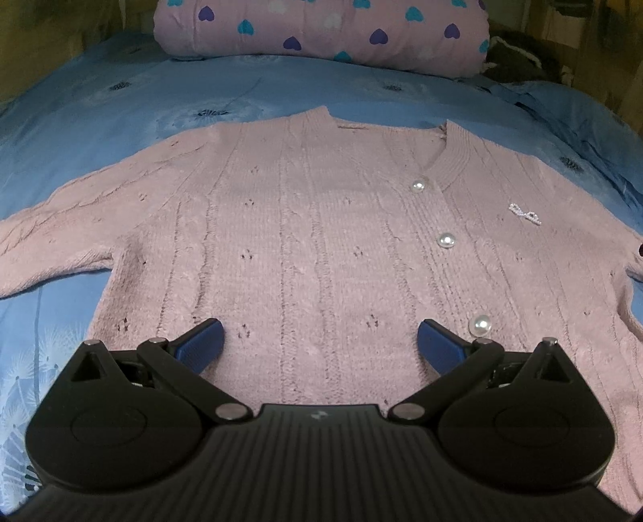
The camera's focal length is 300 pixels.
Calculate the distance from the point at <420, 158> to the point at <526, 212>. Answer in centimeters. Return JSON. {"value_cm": 12.5}
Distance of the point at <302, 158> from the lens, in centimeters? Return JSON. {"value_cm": 26.5}
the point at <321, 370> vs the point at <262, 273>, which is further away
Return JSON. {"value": "point at <262, 273>"}
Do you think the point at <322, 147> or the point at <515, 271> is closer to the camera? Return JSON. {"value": "point at <515, 271>"}
